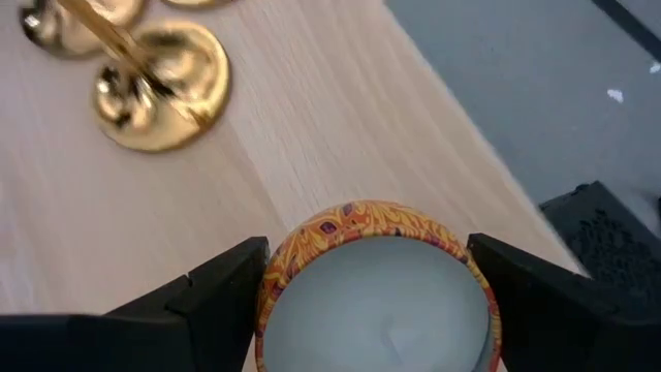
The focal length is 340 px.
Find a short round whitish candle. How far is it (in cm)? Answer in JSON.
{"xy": [377, 304], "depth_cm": 7.9}
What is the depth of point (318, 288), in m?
0.078
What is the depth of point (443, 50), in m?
1.264
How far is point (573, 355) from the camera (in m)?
0.062
